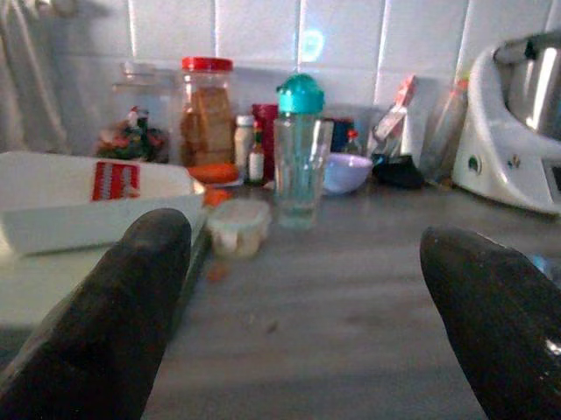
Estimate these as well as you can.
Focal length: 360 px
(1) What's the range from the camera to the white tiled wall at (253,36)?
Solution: 768 millimetres
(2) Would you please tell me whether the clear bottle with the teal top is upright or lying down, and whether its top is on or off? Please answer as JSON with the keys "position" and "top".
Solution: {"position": "upright", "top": "on"}
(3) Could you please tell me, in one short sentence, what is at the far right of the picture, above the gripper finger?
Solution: It is a white kitchen appliance with a shiny metal part.
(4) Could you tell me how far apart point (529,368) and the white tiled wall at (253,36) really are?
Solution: 822 millimetres
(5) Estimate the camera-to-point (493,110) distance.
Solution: 639 millimetres
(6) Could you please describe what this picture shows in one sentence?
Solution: A blurry view from between two dark gripper fingers shows a kitchen counter with jars, bottles, containers and a white appliance standing in front of a white tiled wall.
